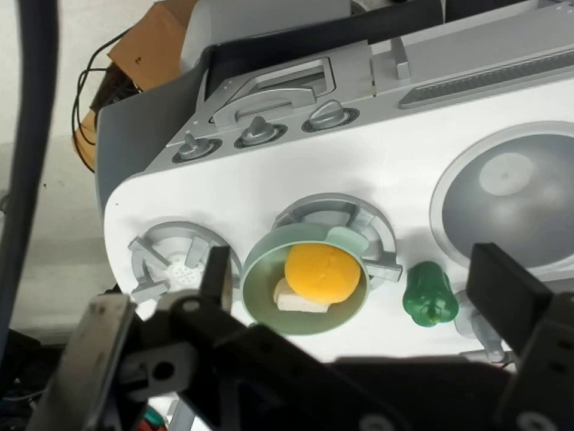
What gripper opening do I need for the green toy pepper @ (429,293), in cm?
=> about 4.9 centimetres
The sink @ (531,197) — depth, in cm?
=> about 41.1 centimetres
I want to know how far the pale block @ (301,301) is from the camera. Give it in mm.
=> about 415 millimetres
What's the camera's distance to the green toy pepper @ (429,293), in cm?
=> about 41.0 centimetres
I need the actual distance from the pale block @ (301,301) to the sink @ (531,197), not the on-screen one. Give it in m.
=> about 0.237 metres
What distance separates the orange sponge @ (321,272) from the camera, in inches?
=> about 14.9 inches
